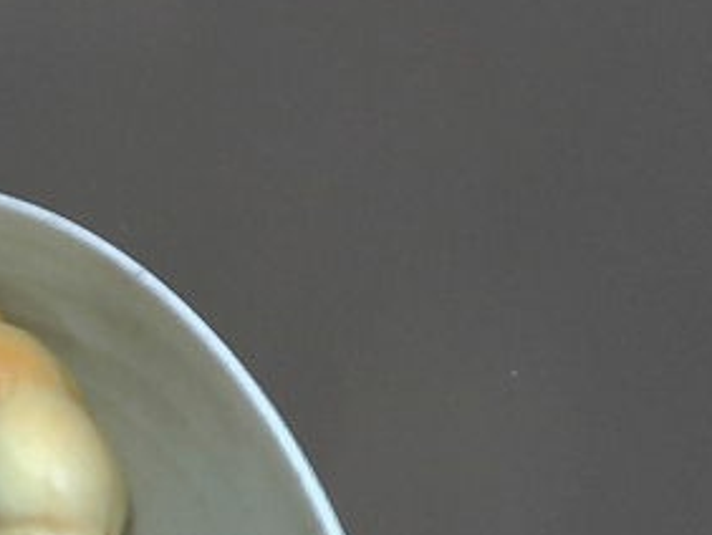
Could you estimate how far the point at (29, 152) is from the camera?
Approx. 14.1 inches
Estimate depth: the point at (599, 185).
Approx. 12.1 inches
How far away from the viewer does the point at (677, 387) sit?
Approx. 11.7 inches
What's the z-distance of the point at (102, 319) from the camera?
Approx. 7.7 inches
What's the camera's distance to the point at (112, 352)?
Approx. 7.8 inches
